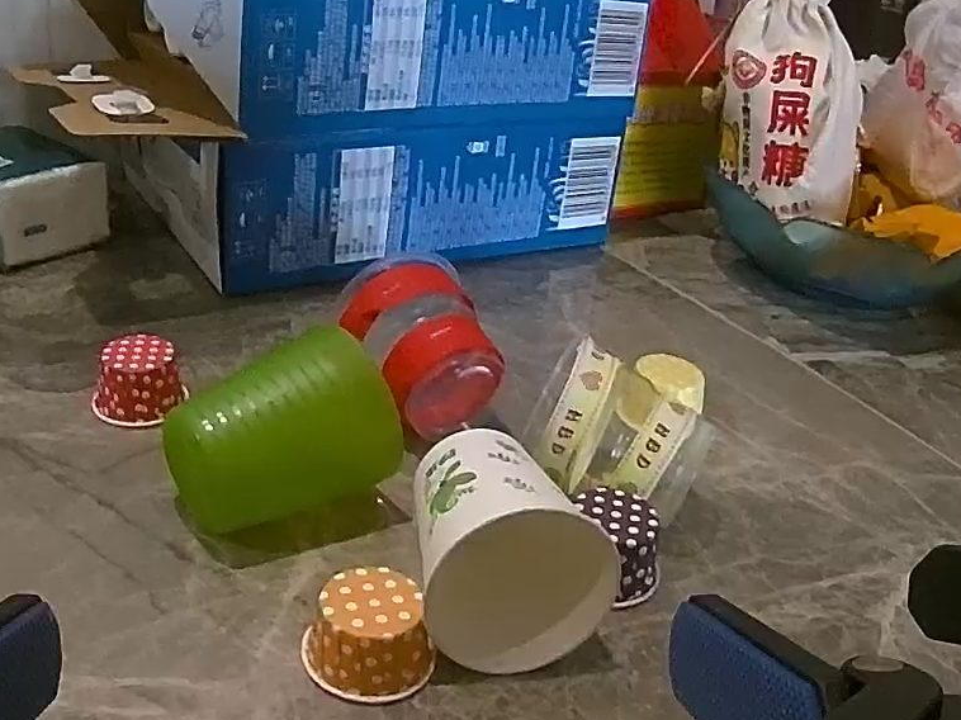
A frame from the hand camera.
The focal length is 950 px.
Q: Can u tell how long the ribbed green plastic cup @ 302,429 is
[centimeters] Number only.
A: 9.4
Q: the ribbed green plastic cup @ 302,429 how wide
[centimeters] Number only.
A: 6.4
